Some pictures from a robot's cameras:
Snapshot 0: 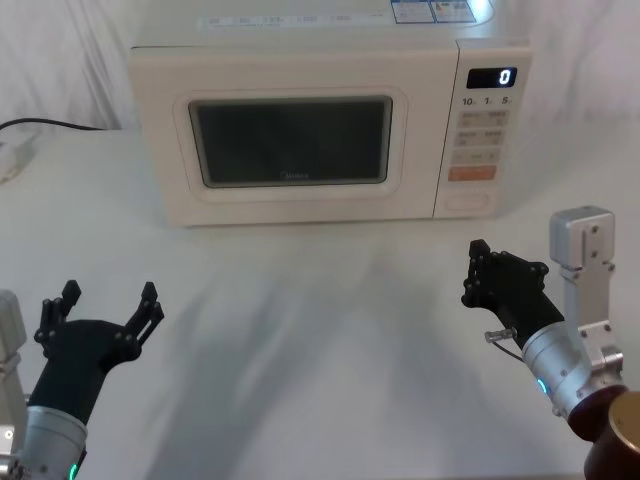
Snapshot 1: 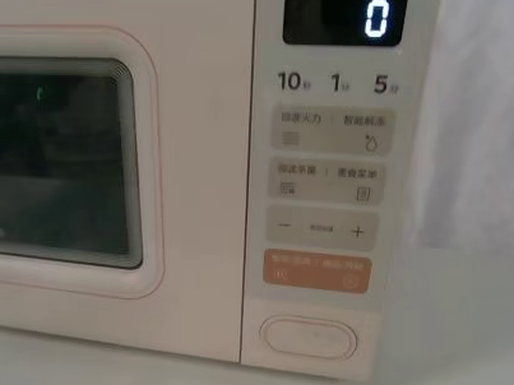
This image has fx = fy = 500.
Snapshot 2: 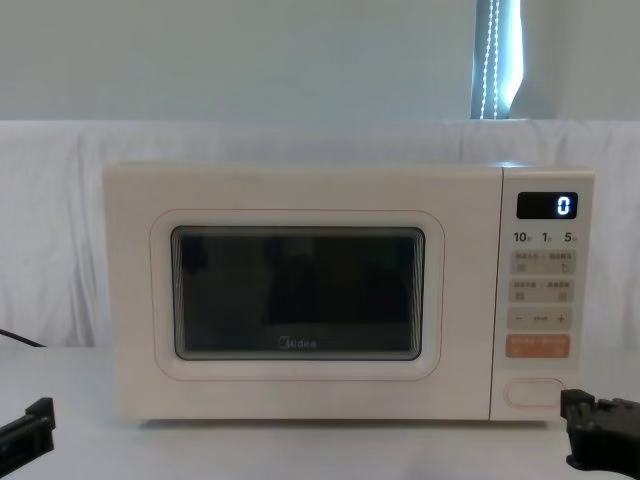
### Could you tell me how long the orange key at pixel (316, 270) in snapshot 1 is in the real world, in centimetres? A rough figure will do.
6cm

